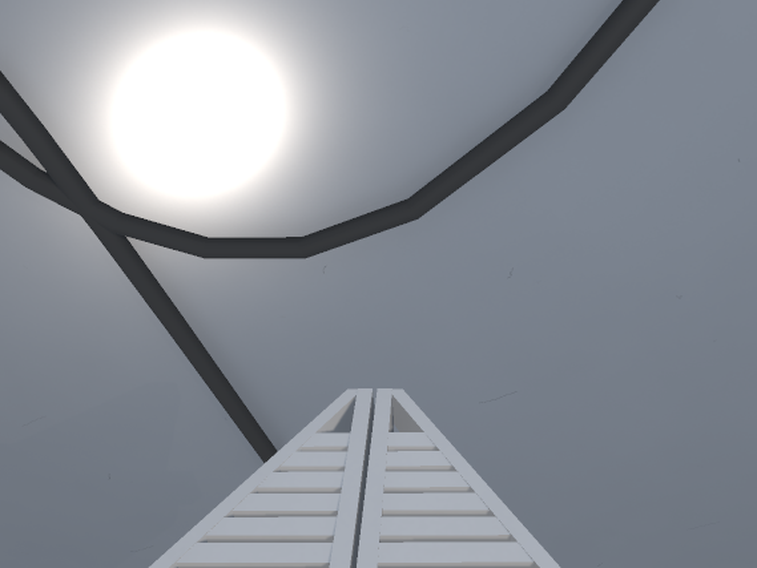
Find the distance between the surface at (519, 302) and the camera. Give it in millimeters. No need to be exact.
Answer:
Depth: 179 millimetres.
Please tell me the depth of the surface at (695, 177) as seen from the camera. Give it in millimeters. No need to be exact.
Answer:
154 millimetres from the camera.
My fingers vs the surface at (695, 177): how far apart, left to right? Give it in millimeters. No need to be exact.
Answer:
That's 79 millimetres right.
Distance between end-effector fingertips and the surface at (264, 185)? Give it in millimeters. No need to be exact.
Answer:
approx 87 millimetres
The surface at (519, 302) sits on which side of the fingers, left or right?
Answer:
right
